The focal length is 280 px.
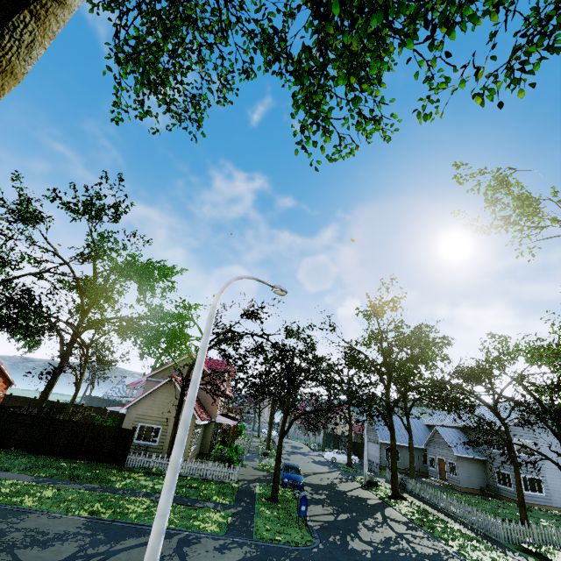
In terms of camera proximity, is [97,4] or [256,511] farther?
[256,511]

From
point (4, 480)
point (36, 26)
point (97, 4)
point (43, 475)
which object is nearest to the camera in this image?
point (36, 26)

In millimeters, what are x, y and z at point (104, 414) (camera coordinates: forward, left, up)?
(38062, 23849, -18139)

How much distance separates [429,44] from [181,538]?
16751mm

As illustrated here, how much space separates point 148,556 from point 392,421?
2457cm

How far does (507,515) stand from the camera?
2144 centimetres

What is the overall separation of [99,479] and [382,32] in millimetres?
23304

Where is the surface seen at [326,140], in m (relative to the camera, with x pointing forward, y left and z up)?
(10.73, -1.76, 5.35)

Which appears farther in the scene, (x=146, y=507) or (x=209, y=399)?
(x=209, y=399)

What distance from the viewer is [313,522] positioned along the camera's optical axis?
15.0m

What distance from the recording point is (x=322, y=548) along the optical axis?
12102mm

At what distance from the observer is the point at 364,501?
20609 mm

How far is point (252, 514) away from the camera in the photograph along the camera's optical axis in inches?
578

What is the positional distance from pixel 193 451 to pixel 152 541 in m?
22.6

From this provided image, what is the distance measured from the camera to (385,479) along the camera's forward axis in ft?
100

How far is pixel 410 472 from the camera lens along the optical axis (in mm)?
29281

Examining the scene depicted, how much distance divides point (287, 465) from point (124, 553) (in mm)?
15067

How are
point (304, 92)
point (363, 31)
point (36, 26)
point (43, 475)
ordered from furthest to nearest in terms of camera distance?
point (43, 475), point (304, 92), point (36, 26), point (363, 31)

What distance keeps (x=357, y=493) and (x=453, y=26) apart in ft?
92.6

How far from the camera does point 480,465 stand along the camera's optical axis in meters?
29.8

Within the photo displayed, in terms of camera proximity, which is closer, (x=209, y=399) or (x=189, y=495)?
(x=189, y=495)

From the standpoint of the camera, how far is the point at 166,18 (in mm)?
12086

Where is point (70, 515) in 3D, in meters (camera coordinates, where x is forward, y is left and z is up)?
(11.82, 8.85, -9.92)
